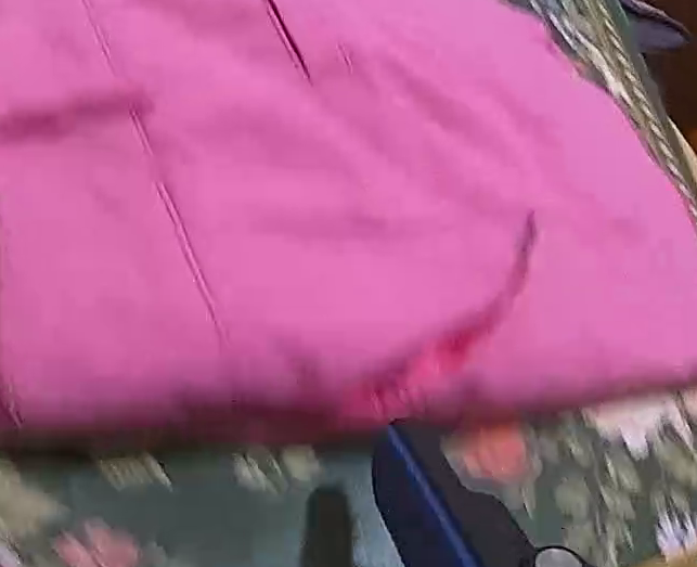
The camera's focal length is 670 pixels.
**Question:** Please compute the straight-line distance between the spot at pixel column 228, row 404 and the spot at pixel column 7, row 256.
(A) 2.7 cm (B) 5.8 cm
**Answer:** (B) 5.8 cm

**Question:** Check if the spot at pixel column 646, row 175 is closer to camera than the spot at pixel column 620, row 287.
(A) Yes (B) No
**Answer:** (B) No

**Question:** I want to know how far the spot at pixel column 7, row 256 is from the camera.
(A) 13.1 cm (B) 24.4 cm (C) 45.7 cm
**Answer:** (A) 13.1 cm

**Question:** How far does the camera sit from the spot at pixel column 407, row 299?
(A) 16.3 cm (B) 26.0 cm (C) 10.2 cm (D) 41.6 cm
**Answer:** (A) 16.3 cm

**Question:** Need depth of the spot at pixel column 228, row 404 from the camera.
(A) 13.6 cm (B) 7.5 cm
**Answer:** (A) 13.6 cm

